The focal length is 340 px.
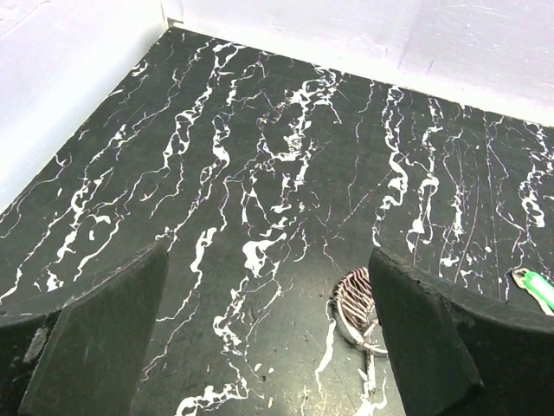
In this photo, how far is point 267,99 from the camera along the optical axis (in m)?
0.476

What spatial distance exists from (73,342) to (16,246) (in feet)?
1.037

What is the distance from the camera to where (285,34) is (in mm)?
538

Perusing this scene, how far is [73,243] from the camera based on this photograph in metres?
0.331

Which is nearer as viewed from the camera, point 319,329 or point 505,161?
point 319,329

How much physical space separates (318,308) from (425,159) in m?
0.256

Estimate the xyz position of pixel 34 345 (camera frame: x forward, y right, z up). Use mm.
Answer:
(66, -47, -27)

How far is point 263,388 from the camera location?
278mm

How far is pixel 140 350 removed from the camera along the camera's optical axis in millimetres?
120

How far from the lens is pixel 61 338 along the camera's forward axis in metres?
0.074

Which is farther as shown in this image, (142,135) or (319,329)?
(142,135)

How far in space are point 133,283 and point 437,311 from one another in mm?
92

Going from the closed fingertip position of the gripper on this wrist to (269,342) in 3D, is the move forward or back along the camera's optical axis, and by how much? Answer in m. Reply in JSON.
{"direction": "forward", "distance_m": 0.149}

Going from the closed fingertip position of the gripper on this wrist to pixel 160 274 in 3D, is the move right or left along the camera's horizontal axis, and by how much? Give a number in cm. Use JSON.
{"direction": "left", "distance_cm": 4.4}

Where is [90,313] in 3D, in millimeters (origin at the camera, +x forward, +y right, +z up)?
(87, -46, -26)

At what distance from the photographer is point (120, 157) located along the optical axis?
395mm

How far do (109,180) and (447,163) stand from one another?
41.8 centimetres

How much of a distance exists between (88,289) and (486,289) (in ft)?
1.238

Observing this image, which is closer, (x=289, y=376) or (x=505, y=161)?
(x=289, y=376)

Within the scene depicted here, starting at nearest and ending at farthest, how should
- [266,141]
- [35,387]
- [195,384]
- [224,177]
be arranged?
[35,387], [195,384], [224,177], [266,141]

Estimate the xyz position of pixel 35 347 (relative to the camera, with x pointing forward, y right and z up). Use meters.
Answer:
(0.067, -0.047, -0.027)

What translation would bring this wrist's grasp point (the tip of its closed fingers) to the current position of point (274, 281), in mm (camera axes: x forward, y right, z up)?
(181, 6, -50)

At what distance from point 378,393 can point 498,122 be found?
1.422 feet

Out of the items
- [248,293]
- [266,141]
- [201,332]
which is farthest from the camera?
[266,141]

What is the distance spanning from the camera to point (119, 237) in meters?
0.340

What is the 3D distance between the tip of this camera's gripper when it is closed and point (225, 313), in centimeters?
18.0

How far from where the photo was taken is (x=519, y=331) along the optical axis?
0.191 ft
